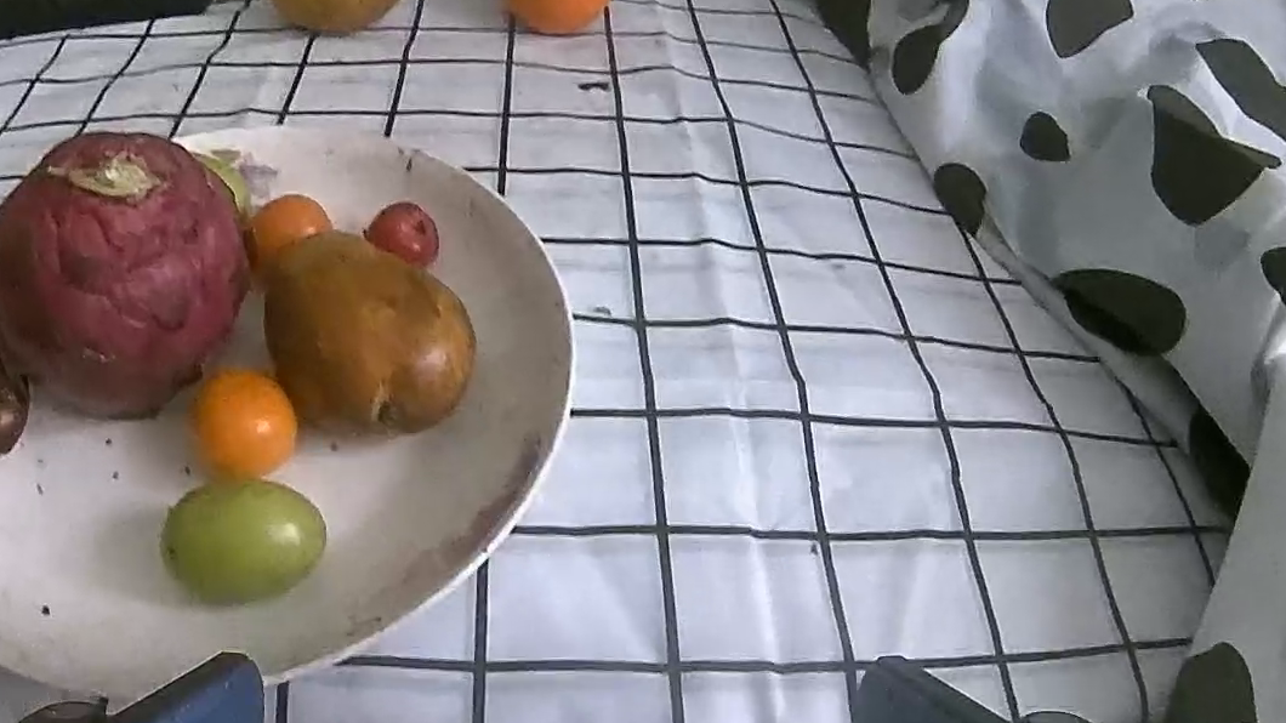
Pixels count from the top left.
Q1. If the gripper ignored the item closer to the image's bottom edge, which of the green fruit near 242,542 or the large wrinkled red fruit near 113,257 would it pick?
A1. The large wrinkled red fruit

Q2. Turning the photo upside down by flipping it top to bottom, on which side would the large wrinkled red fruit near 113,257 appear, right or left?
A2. Left

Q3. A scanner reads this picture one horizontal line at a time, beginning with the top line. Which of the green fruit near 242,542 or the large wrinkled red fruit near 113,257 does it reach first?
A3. The large wrinkled red fruit

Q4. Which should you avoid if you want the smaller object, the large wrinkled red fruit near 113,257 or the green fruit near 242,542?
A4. The large wrinkled red fruit

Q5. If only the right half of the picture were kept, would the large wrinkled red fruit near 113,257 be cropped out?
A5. Yes

